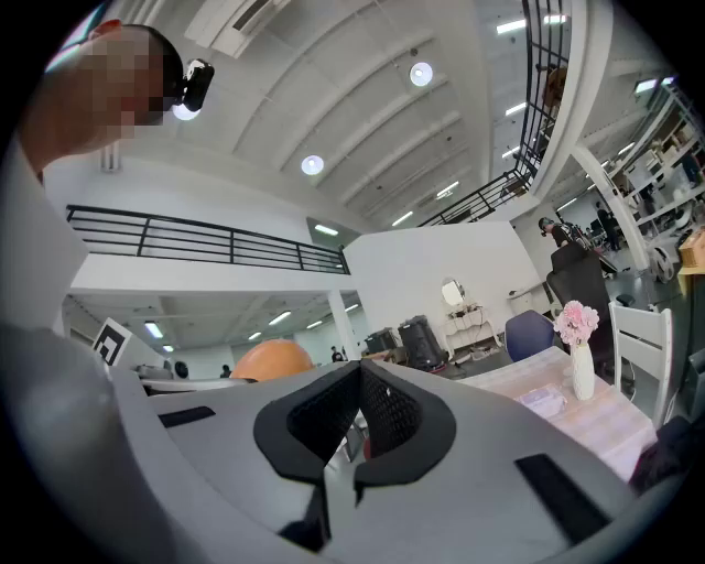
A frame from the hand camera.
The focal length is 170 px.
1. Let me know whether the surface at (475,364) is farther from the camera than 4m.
no
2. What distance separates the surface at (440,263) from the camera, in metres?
approximately 3.173m
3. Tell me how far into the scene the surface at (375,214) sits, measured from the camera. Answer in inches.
approximately 279.3in
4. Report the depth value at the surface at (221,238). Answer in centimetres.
approximately 234.8cm
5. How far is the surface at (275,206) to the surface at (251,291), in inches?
approximately 94.2in
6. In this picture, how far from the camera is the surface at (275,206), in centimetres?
approximately 361.6cm
